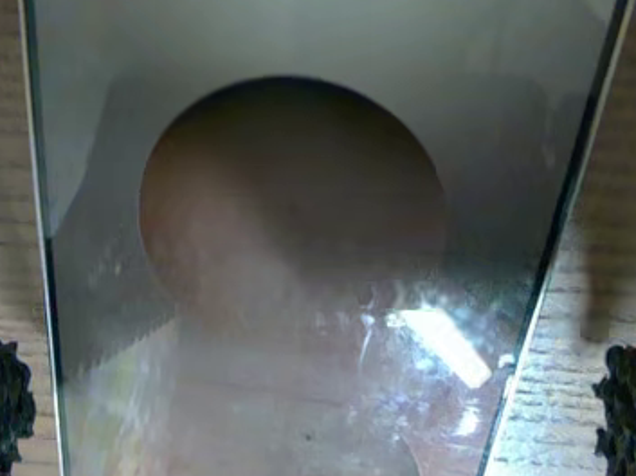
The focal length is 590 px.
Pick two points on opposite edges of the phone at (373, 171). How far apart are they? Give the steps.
True span ≈ 8.4 cm
Edges: (36, 171), (581, 171)
Span in the image = 581 - 36 = 545 px
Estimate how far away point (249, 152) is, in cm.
8.8
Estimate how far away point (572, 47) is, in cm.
8.0
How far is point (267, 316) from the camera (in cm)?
9.9
